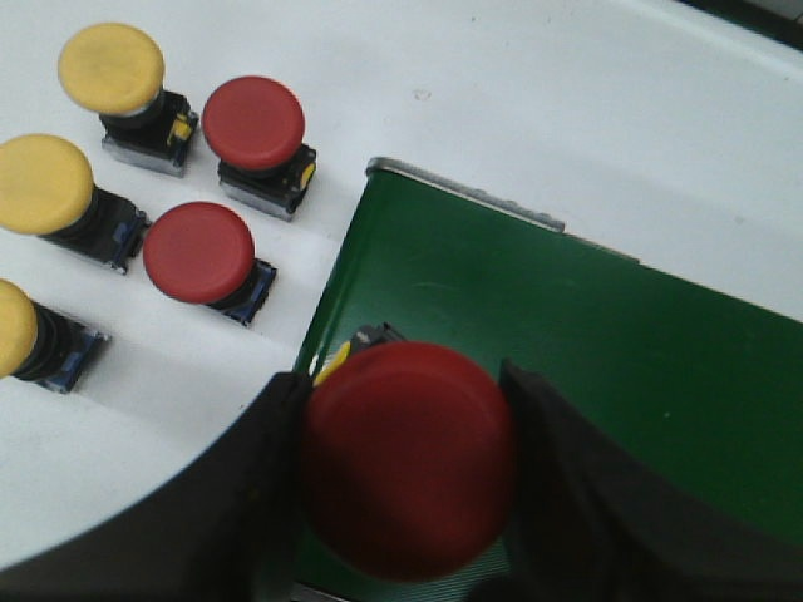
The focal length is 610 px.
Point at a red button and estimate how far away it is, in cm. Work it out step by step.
Position in the image: (252, 113)
Edge pixels: (202, 123), (304, 123)
Size in the image = 304 − 202 = 102 px
Real size ≈ 3.7 cm
Depth = focal length × real size / size in the image = 610 × 3.7 / 102 = 22.1 cm
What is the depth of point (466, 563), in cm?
10.1
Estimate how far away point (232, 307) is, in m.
0.26
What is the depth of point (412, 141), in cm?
31.8
